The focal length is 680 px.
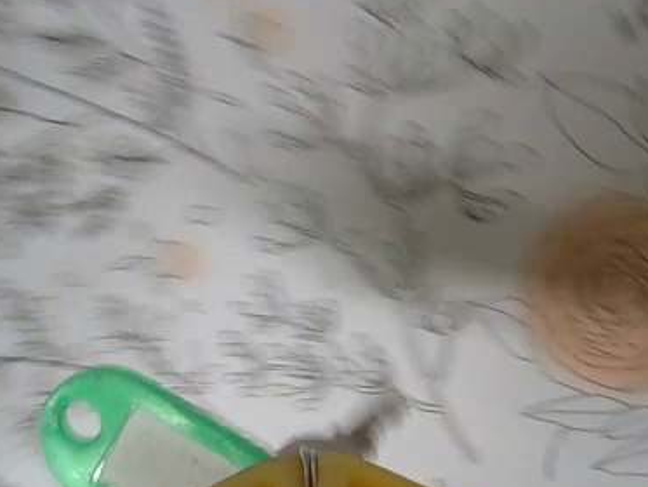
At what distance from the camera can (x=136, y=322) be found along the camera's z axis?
162mm

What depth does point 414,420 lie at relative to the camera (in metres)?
0.148

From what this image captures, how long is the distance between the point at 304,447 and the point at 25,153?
0.318ft

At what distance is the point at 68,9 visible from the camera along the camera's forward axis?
15.2 centimetres

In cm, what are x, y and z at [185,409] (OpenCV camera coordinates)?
(-3.3, 4.0, 16.2)

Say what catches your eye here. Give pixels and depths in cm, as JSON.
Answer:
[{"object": "green key", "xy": [131, 449], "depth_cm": 16.6}]

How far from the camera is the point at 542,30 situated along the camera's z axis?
0.420ft

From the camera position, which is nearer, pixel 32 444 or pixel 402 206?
pixel 402 206

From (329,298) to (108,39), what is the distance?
77 mm

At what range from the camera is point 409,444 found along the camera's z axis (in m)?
0.150

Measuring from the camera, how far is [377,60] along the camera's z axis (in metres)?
0.137

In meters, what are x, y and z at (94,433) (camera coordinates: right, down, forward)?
(-0.058, 0.048, 0.169)

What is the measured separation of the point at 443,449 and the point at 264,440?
4.1cm

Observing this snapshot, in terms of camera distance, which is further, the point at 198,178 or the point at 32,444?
the point at 32,444

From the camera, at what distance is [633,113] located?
0.416 feet

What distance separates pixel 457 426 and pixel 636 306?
0.044 meters

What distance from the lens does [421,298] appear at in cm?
14.3

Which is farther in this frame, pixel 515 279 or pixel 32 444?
pixel 32 444
